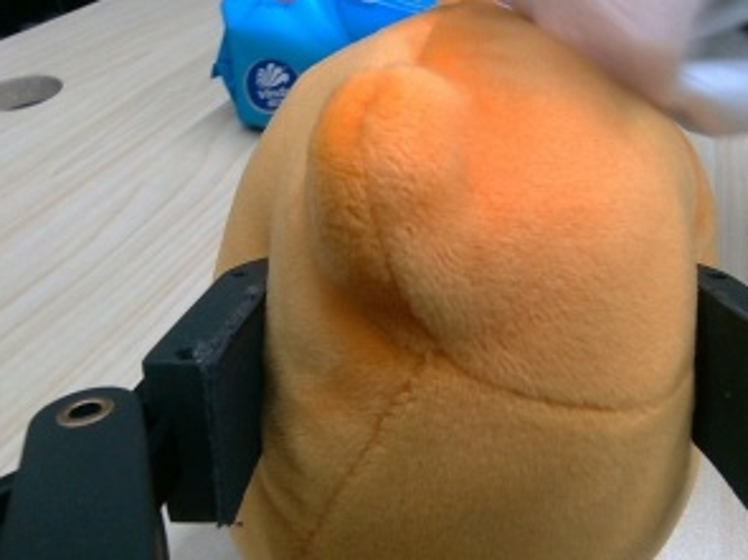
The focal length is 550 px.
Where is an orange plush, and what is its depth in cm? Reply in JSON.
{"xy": [470, 211], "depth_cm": 6.1}
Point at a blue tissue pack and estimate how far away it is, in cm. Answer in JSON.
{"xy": [303, 8], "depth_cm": 26.5}
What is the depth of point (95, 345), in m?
0.200
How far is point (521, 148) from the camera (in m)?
0.064
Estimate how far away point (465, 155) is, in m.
0.062
